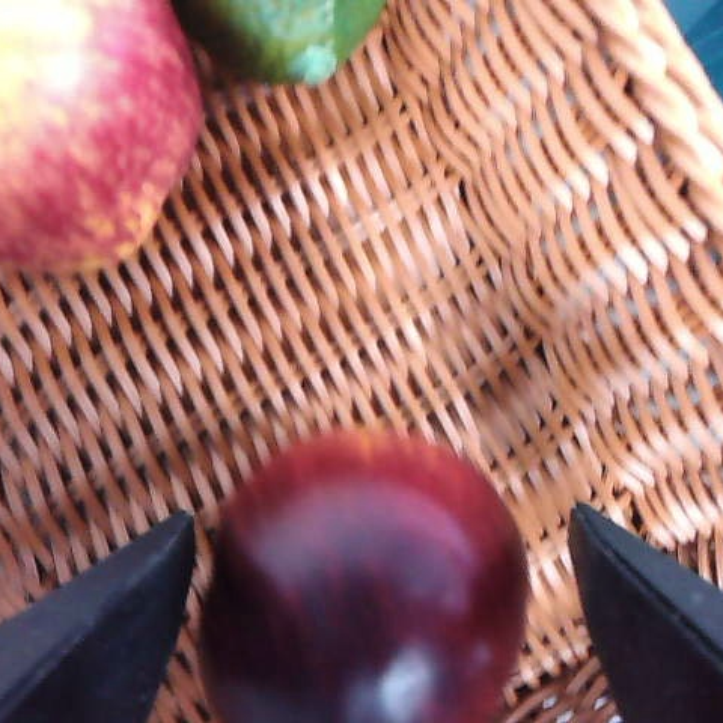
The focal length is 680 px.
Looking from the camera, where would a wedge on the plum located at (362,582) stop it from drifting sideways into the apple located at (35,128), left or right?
left
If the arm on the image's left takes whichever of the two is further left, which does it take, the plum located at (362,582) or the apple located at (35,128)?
the apple
